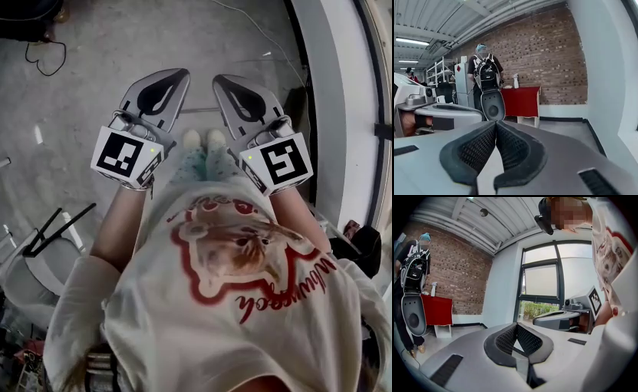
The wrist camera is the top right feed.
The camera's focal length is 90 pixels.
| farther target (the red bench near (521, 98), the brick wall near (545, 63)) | The brick wall. |
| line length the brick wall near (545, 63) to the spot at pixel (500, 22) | 1.6 m. |
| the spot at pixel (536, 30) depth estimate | 1.6 m. |
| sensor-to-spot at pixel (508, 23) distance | 1.7 m. |
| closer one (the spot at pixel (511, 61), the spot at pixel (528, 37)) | The spot at pixel (528, 37). |
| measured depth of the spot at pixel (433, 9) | 0.8 m. |
